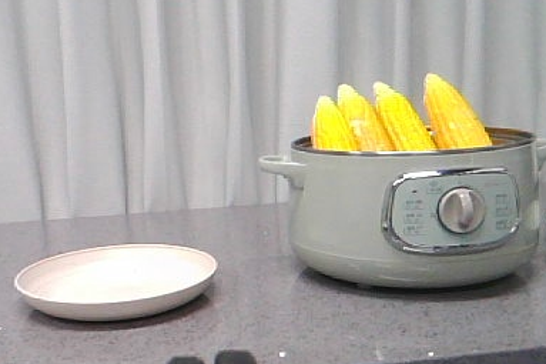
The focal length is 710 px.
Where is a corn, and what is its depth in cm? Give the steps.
Location: (394, 120)
Endpoints: (383, 128), (417, 110)
Size in the image = sqrt((417 - 383)^2 + (128 - 110)^2) = 38 px
Physical size: about 4.3 cm
Depth = focal length * physical size / size in the image = 710 * 4.3 / 38 = 80.3 cm
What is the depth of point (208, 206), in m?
1.128
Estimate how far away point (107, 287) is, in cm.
70.1
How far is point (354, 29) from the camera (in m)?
1.108
